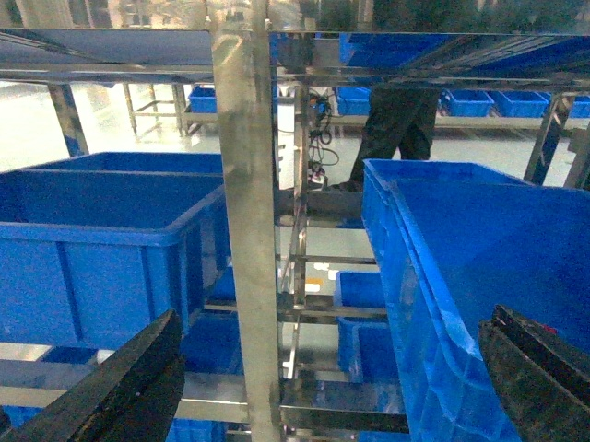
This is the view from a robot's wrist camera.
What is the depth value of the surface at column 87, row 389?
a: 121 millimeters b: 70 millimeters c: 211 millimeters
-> b
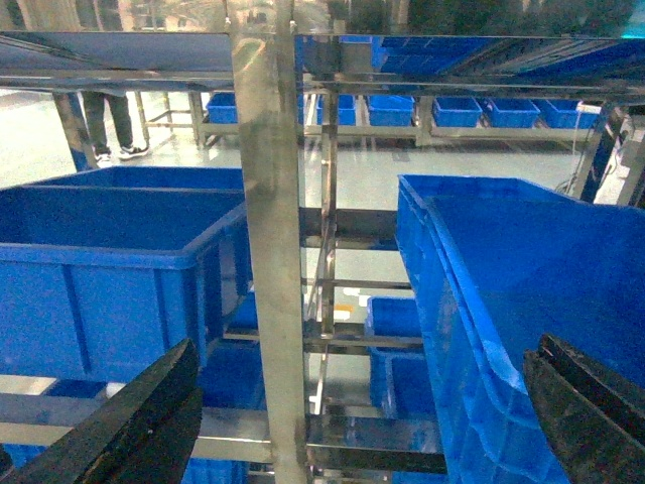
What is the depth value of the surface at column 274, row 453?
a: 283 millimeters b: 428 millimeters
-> b
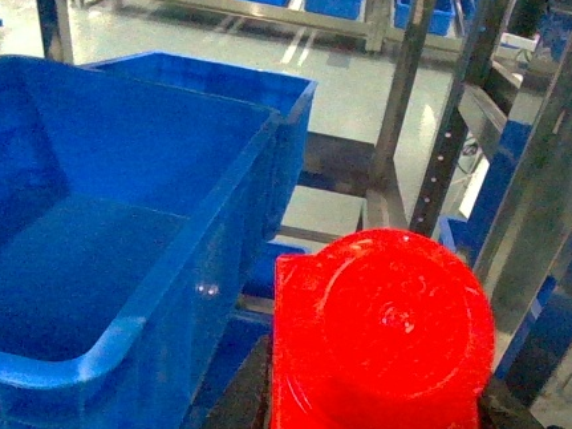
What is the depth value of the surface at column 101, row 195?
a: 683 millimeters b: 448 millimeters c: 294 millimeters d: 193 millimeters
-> a
